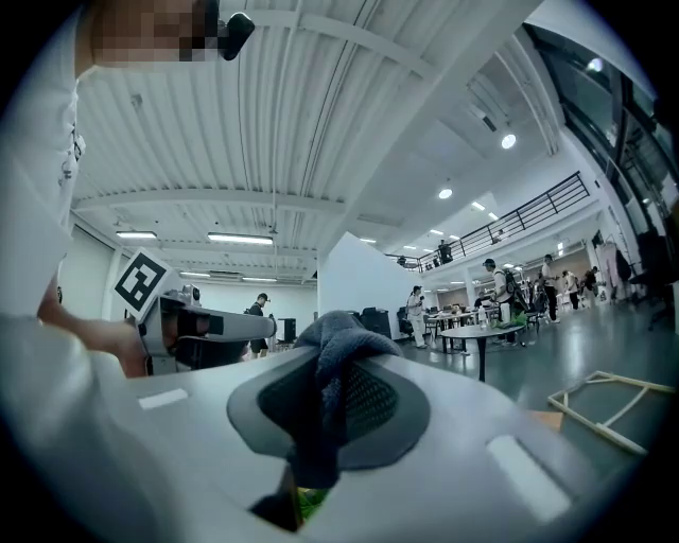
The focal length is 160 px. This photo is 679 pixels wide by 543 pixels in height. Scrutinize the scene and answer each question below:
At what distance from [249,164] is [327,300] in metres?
3.029

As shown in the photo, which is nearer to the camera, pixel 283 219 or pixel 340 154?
pixel 340 154

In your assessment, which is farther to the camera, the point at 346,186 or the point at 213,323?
the point at 346,186

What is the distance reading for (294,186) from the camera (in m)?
2.004

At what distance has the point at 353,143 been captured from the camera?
1.446 meters

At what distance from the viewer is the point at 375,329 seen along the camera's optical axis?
10.995 ft

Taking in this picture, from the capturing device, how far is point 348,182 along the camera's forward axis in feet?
6.586

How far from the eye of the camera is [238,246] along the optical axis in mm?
3553

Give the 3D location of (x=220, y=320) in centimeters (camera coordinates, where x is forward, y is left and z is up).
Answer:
(14.1, 12.0, -5.5)

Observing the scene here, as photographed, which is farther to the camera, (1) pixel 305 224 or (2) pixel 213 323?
(1) pixel 305 224

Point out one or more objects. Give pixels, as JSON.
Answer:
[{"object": "cloth", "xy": [331, 354]}]

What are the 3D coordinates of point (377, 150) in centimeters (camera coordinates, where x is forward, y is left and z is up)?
(140.7, -42.2, 121.1)

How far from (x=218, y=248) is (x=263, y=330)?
429.1 centimetres

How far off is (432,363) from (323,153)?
3572 millimetres

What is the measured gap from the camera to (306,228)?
3.095 metres

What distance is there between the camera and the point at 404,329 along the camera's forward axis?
4394mm

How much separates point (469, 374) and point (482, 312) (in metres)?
1.104

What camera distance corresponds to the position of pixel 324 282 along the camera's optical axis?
3.803 m
